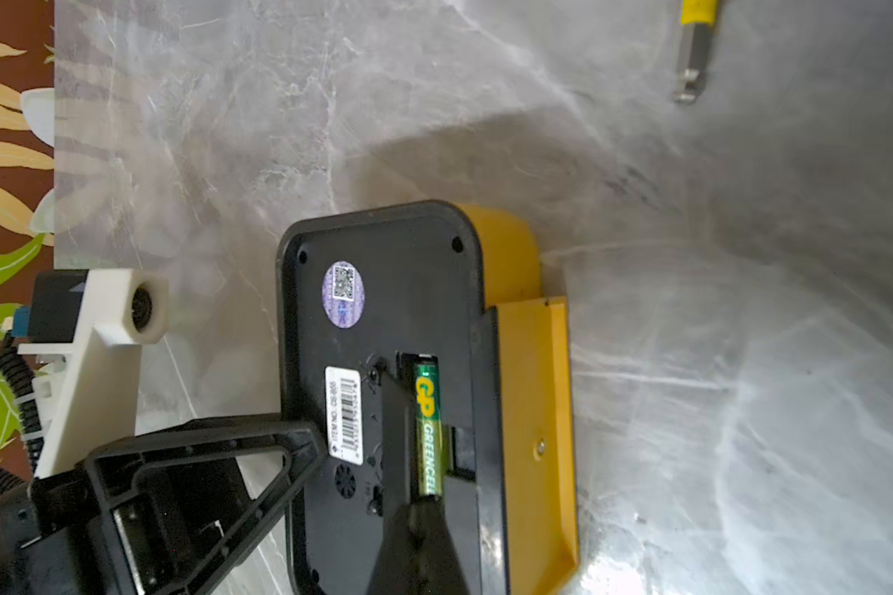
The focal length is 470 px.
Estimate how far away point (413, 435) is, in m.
0.149
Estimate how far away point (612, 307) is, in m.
0.151
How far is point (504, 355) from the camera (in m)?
0.130
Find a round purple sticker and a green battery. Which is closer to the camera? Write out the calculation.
Round purple sticker: at (342, 286), depth ≈ 17.6 cm
Green battery: at (426, 367), depth ≈ 15.1 cm
Compare the depths: 15.1 < 17.6
Closer: green battery
